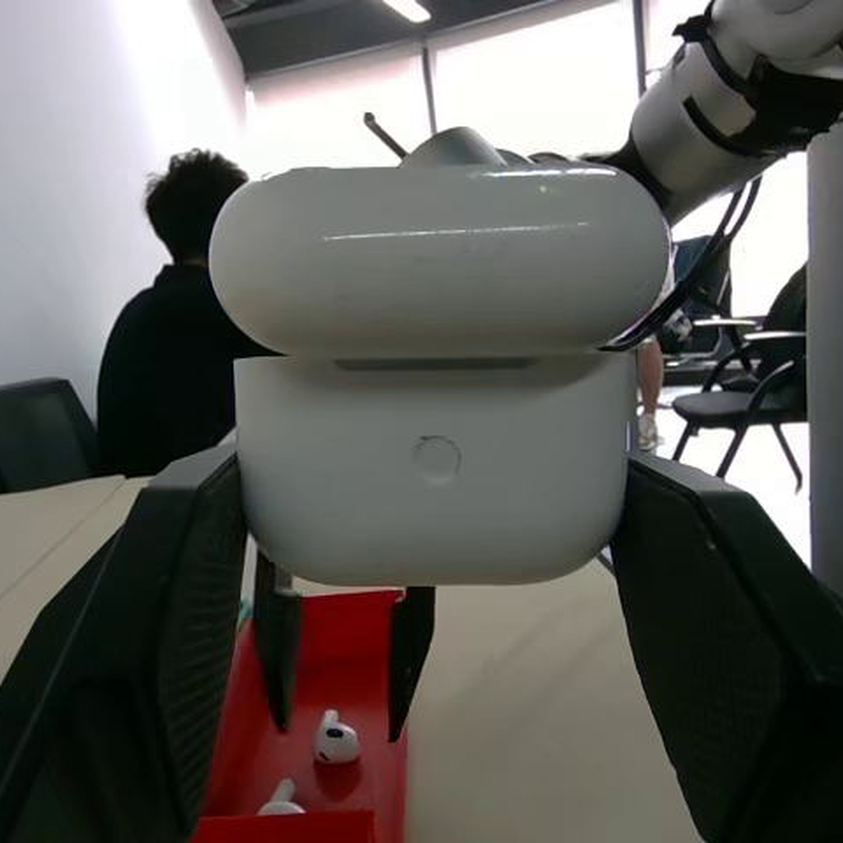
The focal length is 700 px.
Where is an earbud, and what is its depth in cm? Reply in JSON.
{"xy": [336, 742], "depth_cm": 29.8}
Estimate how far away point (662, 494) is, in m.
0.08
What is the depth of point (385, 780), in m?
0.29
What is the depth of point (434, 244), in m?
0.07
